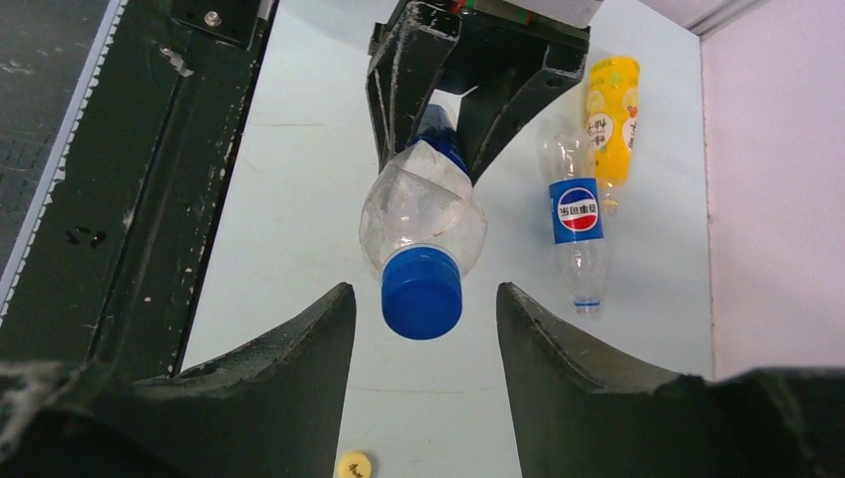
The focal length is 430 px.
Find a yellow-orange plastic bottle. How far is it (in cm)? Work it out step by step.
Position in the image: (614, 74)
Opposite edges: (610, 213), (614, 57)
Apparent size = sqrt((614 - 610)^2 + (213 - 57)^2) = 156 px
Physical size: about 21.1 cm
Depth = focal length * physical size / apparent size = 430 * 21.1 / 156 = 58.2 cm
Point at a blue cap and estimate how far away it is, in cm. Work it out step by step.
Position in the image: (421, 276)
Opposite edges: (422, 247), (422, 339)
Apparent size = 339 - 247 = 92 px
Physical size: about 3.4 cm
Depth = focal length * physical size / apparent size = 430 * 3.4 / 92 = 15.9 cm
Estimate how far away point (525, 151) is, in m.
0.562
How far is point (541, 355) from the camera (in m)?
0.086
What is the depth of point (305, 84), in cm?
45.3
